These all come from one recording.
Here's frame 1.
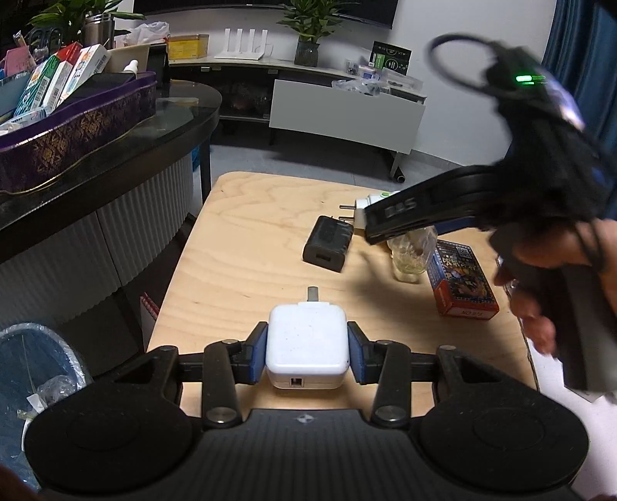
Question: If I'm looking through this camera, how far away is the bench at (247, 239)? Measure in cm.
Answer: 25.4

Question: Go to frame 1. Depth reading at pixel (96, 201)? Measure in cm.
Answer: 20.5

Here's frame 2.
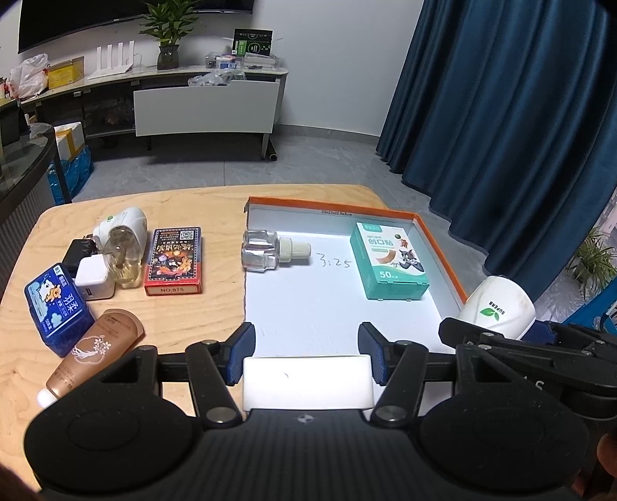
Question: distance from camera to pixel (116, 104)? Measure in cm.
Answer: 95.1

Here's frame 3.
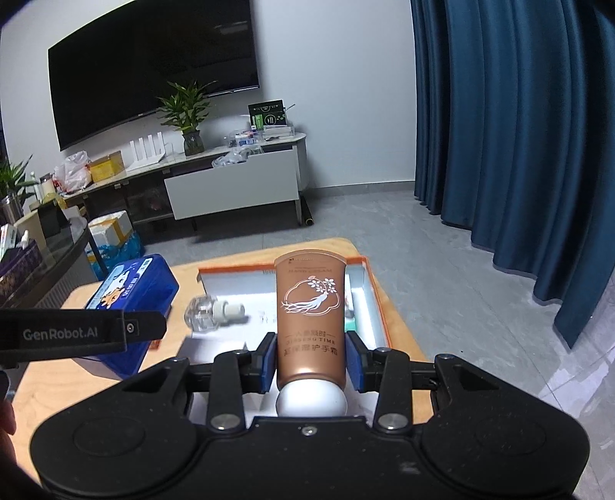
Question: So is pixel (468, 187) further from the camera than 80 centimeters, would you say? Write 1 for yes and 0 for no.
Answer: 1

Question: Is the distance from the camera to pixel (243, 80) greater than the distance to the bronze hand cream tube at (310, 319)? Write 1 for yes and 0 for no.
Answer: 1

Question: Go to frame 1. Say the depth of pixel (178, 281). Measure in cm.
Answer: 20.6

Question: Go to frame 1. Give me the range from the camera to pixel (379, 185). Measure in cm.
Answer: 123.9

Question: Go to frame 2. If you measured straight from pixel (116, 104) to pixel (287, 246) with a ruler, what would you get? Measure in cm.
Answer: 128.4

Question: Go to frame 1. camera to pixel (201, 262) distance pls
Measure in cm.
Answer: 22.5

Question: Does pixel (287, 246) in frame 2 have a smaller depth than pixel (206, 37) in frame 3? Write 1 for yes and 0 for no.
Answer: 1

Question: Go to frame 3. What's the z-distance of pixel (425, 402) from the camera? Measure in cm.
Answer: 22.8

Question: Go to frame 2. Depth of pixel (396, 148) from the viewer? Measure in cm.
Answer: 149.3

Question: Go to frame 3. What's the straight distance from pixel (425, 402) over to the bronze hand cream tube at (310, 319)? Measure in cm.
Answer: 17.2

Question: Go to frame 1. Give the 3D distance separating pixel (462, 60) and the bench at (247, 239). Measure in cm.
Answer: 163.4

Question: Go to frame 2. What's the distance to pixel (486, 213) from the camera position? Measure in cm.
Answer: 104.6

